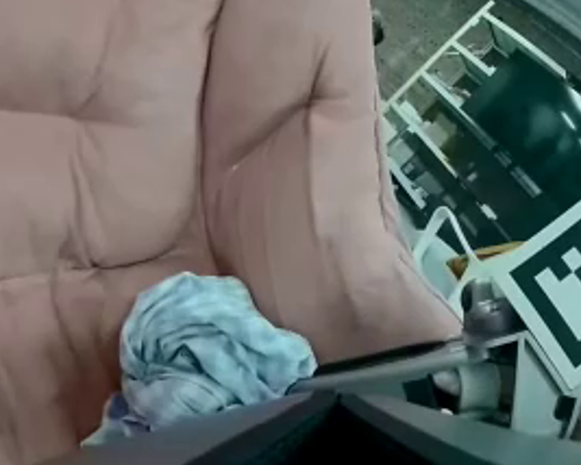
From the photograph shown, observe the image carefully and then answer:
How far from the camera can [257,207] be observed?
336 millimetres

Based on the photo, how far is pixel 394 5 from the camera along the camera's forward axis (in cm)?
373.7

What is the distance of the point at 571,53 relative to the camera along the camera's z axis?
7.927 ft

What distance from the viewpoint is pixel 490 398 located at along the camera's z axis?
0.131 m

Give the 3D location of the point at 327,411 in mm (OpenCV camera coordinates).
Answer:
(11, 57, 96)

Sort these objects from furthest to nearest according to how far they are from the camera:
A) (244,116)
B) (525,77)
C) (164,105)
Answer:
(525,77)
(244,116)
(164,105)

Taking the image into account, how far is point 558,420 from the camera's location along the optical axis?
0.318ft

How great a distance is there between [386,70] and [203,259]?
4.238 m

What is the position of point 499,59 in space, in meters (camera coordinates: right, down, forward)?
(2.114, -1.833, 2.759)

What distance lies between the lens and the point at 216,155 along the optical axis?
1.178 feet

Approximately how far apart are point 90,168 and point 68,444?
0.791ft

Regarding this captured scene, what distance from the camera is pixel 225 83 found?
341 millimetres

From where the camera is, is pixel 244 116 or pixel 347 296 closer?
pixel 347 296

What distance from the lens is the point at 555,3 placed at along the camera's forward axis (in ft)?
8.069

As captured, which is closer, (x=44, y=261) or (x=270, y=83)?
(x=44, y=261)

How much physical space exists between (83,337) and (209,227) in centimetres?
17.0

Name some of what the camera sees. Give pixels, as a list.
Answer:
- crumpled pale blue checked cloth (196, 348)
- pink cushioned seat (14, 79)

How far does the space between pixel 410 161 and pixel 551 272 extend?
3246 mm
